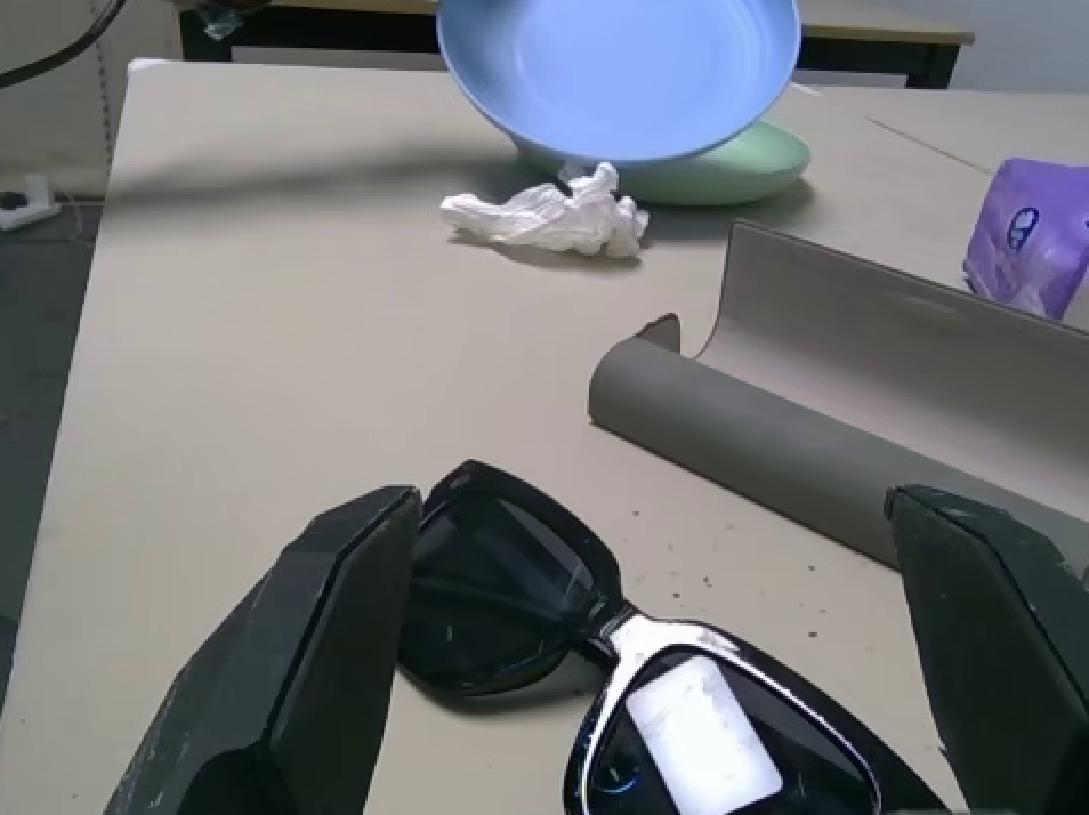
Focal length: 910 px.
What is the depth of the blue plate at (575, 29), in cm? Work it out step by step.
True size ≈ 18.0 cm
Edges: (439, 29), (800, 29)
Size in pixels = 800 - 439 = 361 px
Distance = focal length × true size / size in pixels = 910 × 18.0 / 361 = 45.4 cm
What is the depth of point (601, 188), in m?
0.419
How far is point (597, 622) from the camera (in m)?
0.196
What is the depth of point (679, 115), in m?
0.467
